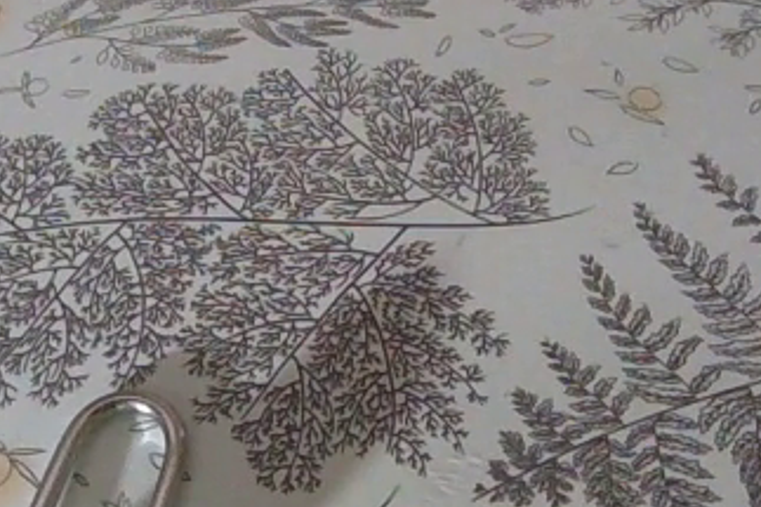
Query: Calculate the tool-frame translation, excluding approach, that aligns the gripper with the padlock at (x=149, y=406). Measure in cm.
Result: Move 3.5 cm to the left and 5.1 cm down.
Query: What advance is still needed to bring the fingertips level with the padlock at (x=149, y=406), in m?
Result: Approx. 0.066 m.
